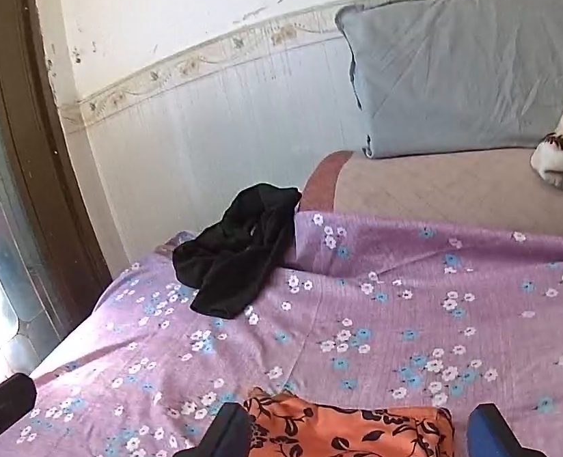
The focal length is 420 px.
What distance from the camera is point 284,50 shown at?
1035 millimetres

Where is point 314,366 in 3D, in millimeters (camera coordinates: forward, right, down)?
(584, 46, 199)

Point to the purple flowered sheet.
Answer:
[553, 334]

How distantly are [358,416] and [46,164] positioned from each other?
1.283m

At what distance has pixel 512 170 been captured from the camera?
2.336 ft

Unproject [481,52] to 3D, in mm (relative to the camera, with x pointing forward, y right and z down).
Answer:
(760, 397, -388)

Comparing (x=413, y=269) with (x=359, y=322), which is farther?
(x=413, y=269)

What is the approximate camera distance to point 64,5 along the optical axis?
4.017 ft

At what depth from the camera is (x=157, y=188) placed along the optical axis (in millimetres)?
1345

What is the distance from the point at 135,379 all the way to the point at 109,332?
23.7 centimetres

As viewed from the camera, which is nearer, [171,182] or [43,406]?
[43,406]

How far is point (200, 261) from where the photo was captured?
86.4 cm

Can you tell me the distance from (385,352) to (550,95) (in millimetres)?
632

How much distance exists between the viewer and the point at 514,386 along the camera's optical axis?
427 mm

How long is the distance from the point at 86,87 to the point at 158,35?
1.149 feet

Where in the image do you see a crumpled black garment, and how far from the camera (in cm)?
(239,248), 90.4 cm

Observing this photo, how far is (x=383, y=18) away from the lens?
837 millimetres

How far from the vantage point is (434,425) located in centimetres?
36.9

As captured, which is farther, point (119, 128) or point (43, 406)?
point (119, 128)
